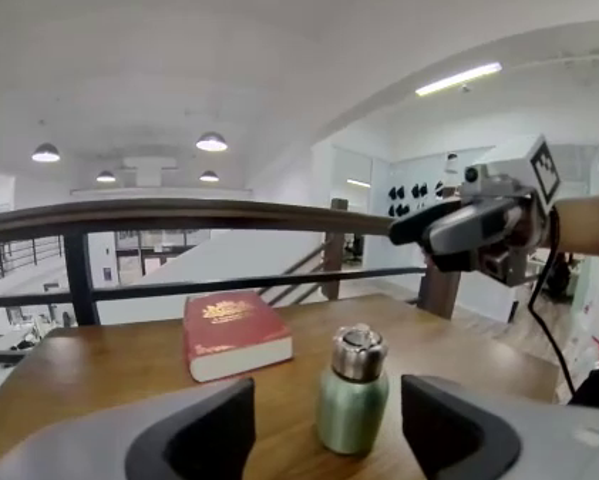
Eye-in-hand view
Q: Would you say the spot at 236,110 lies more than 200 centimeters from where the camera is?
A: Yes.
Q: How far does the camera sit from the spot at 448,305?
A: About 106.6 centimeters.
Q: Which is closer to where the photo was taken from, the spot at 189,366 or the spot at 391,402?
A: The spot at 391,402.
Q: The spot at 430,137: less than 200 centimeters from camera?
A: No.
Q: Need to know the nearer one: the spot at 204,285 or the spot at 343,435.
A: The spot at 343,435.
